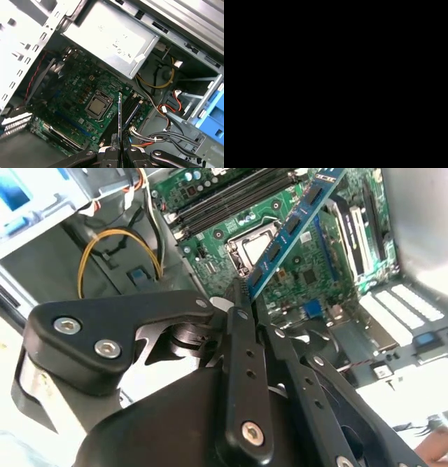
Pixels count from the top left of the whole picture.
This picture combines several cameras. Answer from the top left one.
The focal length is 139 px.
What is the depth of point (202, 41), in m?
0.19
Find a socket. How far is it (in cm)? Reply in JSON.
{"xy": [96, 106], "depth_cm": 35.6}
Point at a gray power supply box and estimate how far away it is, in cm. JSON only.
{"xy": [105, 35], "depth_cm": 21.6}
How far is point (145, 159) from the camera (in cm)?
9.1
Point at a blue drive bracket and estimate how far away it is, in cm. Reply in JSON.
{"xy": [215, 115], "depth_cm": 20.3}
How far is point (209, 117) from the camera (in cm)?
19.9
